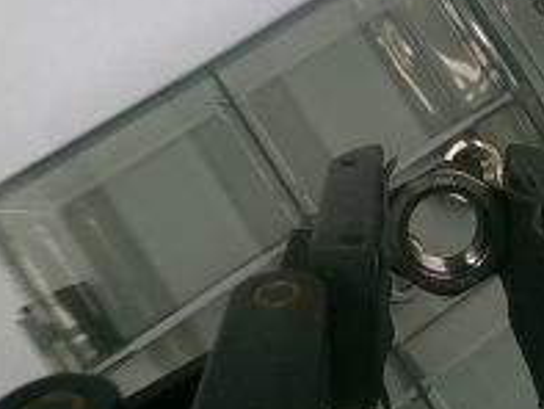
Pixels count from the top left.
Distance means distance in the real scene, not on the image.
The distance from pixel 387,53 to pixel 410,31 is 1.1 centimetres.
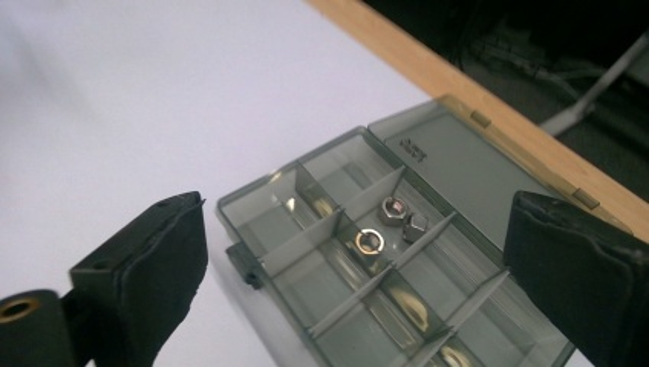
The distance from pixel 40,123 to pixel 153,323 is 30.9 centimetres.
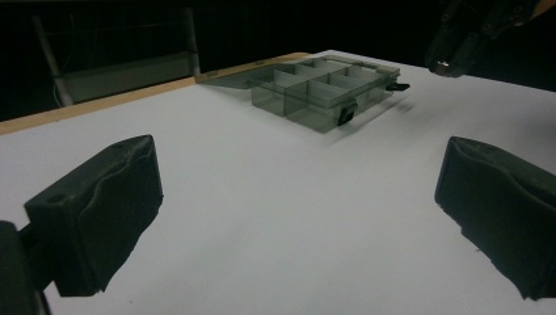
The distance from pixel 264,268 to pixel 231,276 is 2.1 centimetres.
